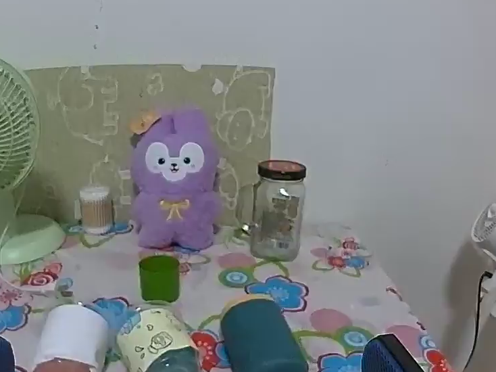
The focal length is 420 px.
> Let me know whether the purple plush exceeds 20 cm in width. (yes/no)
no
> nearer the camera? the purple plush or the green cup
green cup
> How long is the purple plush in reality? (in centimeters) Just the number.
21.7
